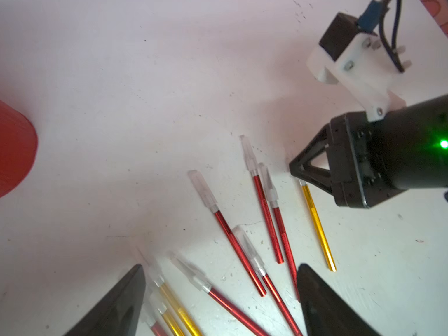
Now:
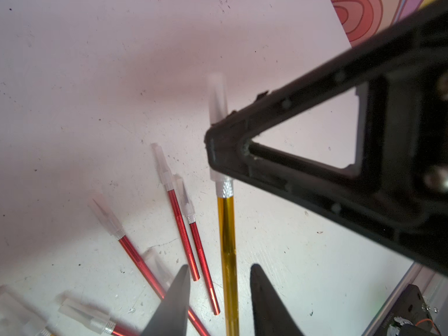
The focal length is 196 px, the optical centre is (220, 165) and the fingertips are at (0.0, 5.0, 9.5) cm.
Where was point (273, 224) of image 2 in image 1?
[359, 222]
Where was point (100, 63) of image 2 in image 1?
[200, 73]
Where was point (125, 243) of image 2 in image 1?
[219, 216]
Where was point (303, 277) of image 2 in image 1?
[400, 289]
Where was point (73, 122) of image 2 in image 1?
[181, 117]
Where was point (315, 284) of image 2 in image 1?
[417, 300]
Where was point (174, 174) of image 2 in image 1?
[259, 162]
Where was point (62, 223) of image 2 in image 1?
[173, 193]
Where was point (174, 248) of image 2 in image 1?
[259, 230]
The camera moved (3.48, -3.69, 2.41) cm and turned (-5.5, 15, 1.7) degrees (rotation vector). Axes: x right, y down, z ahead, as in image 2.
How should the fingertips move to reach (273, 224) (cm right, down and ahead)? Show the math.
In image 1: (359, 222)
Lens distortion: small
Corrected for the turn = (359, 222) rotated by (5.5, -15, -1.7) degrees = (292, 193)
Disparity in y = 193 - 224 = -31 px
Pixels from centre = 193 - 165 = 28 px
Depth = (focal length * move down - pixels from centre * move ahead) / disparity = (196 * (-3.69) - 28 * 2.41) / (-31) = (-723.24 - 67.48) / (-31) = -790.72 / (-31) = 25.5 cm
Right of the camera: about 6.9 cm
Down from the camera: about 7.2 cm
Offset = (right, down, depth) - fingertips = (6.9, 7.2, 25.5) - (0.0, 5.0, 9.5) = (6.9, 2.2, 16.0) cm
Between the fingers? no
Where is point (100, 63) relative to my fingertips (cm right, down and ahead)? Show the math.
In image 1: (200, 73)
Lens distortion: small
Corrected for the turn = (200, 73) rotated by (5.5, -15, -1.7) degrees = (139, 43)
Disparity in x = 139 - 100 = 39 px
Pixels from centre = 139 - 220 = -81 px
Depth = (focal length * move right - pixels from centre * move ahead) / disparity = (196 * 3.48 - (-81) * 2.41) / 39 = (682.08 - (-195.21)) / 39 = 877.29 / 39 = 22.5 cm
Right of the camera: about -13.7 cm
Down from the camera: about -10.9 cm
Offset = (right, down, depth) - fingertips = (-13.7, -10.9, 22.5) - (0.0, 5.0, 9.5) = (-13.7, -15.9, 13.0) cm
Between the fingers? no
